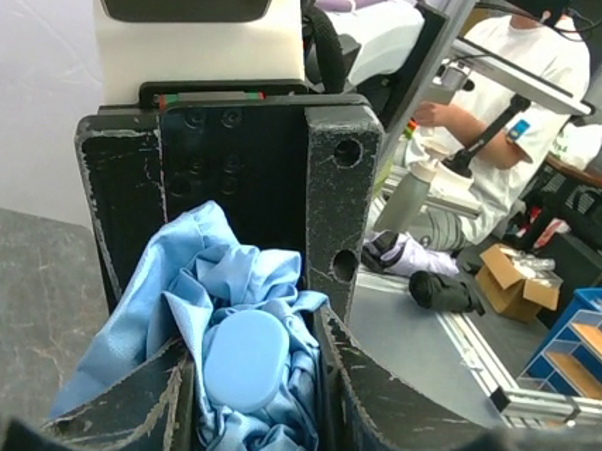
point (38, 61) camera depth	0.661 metres
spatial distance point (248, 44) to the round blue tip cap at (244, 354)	0.092 metres
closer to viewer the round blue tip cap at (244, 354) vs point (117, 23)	the round blue tip cap at (244, 354)
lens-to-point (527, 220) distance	4.021 metres
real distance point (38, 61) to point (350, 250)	0.635 metres
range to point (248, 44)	0.157 metres
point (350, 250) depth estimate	0.162 metres
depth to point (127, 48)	0.150 metres
